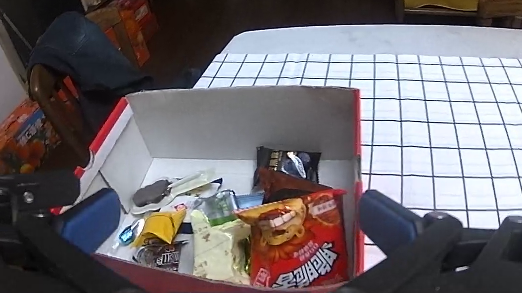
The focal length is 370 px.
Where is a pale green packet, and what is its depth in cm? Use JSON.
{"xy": [217, 247], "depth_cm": 29.8}
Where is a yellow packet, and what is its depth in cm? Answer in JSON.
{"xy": [163, 225], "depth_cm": 36.5}
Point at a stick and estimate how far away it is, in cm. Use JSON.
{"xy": [150, 195], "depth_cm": 42.4}
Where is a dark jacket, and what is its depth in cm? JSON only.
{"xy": [86, 62], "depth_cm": 89.0}
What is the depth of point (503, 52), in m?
0.533
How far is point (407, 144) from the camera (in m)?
0.435
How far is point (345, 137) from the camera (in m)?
0.411
